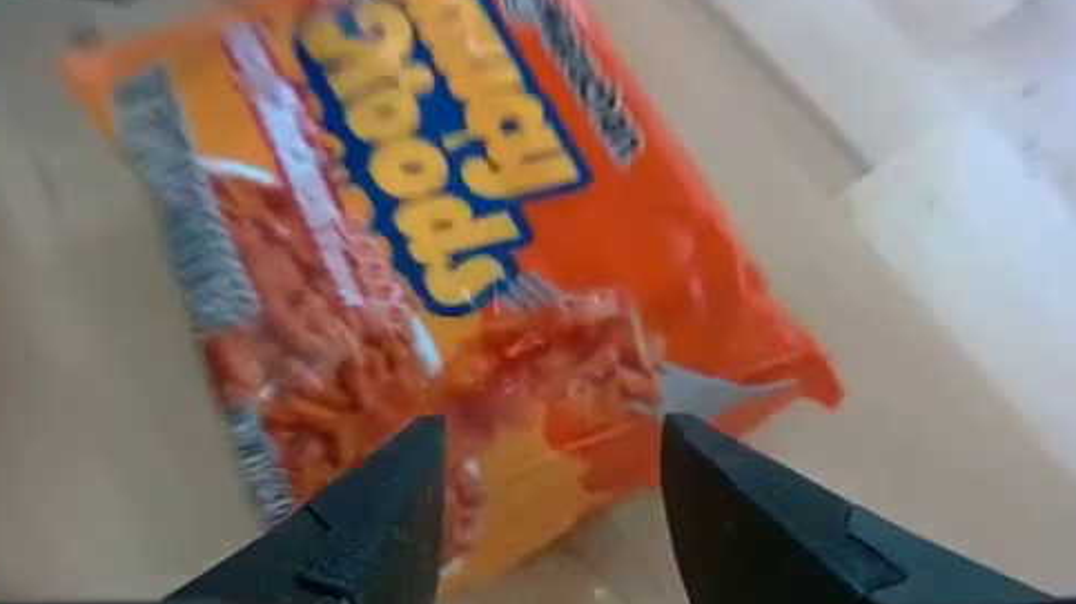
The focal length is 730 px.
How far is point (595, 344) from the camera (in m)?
0.135
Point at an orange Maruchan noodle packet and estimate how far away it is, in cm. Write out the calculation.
Position in the image: (457, 255)
Opposite edges: (204, 349), (672, 140)
Size in the image = √((672 − 204)² + (349 − 140)²) = 513 px
True size ≈ 10.0 cm
Depth = focal length × true size / size in the image = 730 × 10.0 / 513 = 14.2 cm
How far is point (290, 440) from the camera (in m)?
0.134
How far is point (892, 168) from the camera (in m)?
0.175
